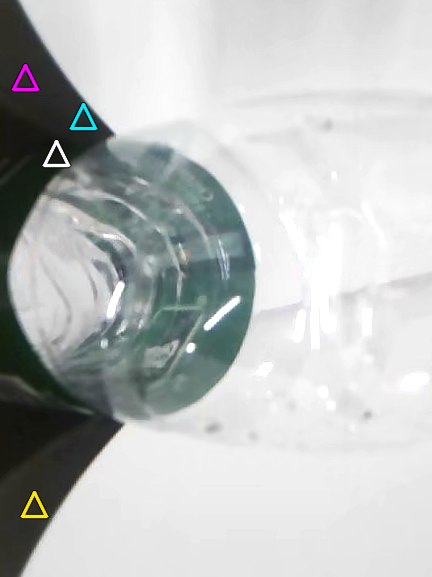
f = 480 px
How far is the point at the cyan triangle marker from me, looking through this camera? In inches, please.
About 3.4 in.
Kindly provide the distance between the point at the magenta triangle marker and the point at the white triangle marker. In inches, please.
About 0.8 in.
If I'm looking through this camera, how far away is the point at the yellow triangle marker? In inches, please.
About 2.9 in.
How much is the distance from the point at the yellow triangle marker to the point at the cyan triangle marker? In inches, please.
About 2.5 in.
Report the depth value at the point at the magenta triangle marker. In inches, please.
About 2.8 in.
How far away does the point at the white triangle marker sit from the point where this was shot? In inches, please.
About 3.5 in.
